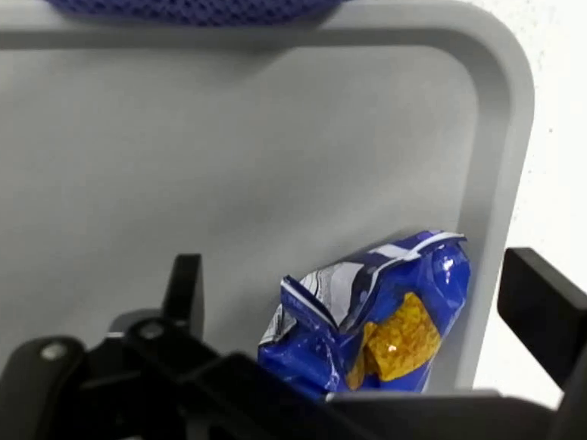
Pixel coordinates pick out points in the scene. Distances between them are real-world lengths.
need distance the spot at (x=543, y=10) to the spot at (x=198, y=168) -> Straight line: 7.0 inches.
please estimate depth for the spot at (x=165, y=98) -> Its depth is about 9.3 inches.
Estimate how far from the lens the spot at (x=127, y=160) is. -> About 9.6 inches from the camera.
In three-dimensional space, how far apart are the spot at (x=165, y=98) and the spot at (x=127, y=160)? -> The distance is about 1.3 inches.
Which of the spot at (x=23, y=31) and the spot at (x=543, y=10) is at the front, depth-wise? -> The closer one is the spot at (x=23, y=31).
